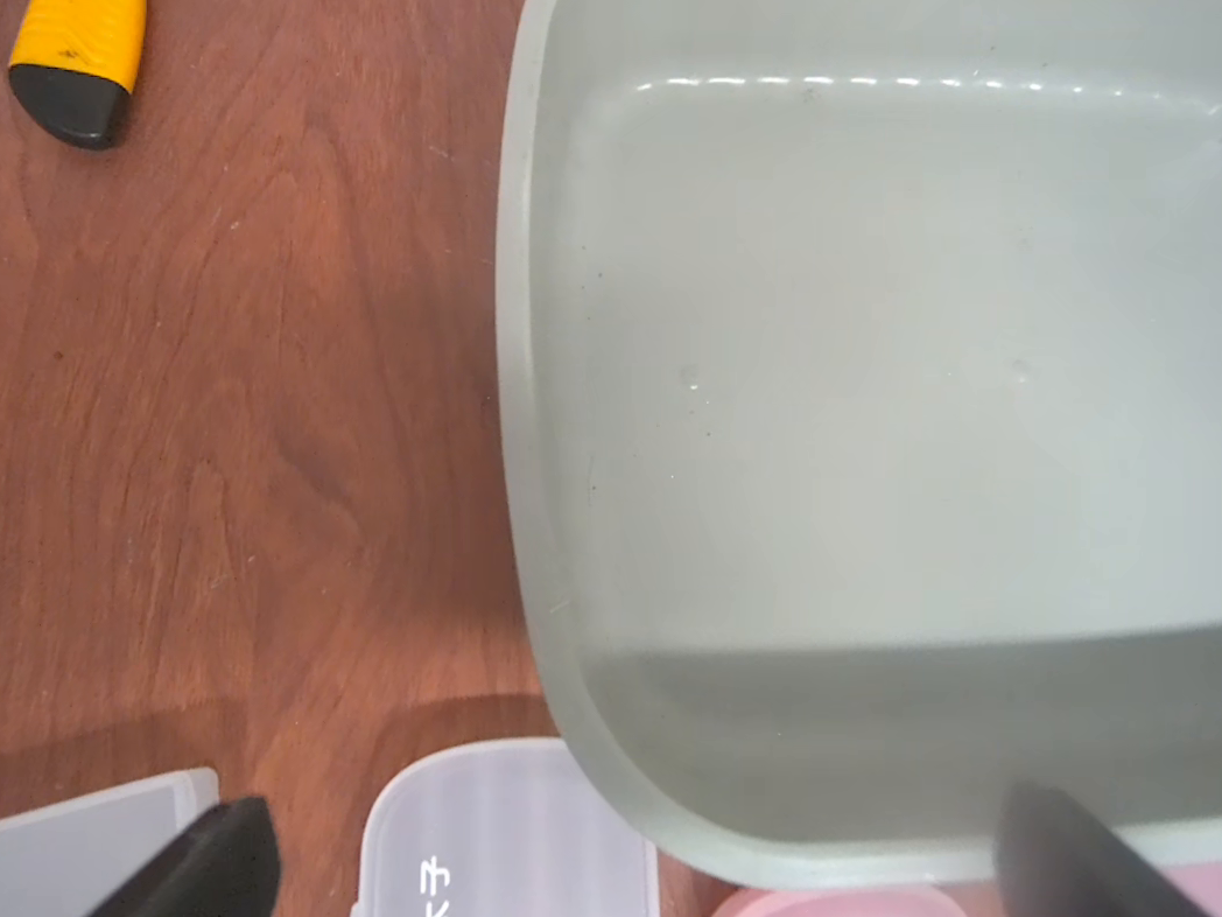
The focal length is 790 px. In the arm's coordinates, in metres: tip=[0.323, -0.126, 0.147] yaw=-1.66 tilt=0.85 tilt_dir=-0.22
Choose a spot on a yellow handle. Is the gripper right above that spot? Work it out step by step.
Yellow handle: pixel (74, 62)
Spot straight below the gripper: (596, 767)
Error right in the image ~ -0.167 m
Error up in the image ~ 0.191 m
Image right, in the arm's axes = (cos(yaw), sin(yaw)) = (cos(-1.66), sin(-1.66)) = (-0.089, -0.996)
Image up, in the arm's axes = (-sin(yaw), cos(yaw)) = (0.996, -0.089)
Move = error right * image right + error up * image up = -0.167 * (-0.089, -0.996) + 0.191 * (0.996, -0.089) = (0.205, 0.149) m
Goal = tip + move = (0.323, -0.126) + (0.205, 0.149) = (0.528, 0.023) m
Length of the move = sqrt(0.205**2 + 0.149**2) = 0.253 m
Lined up (within 0.02 m)? 0.253 >= 0.02, so no
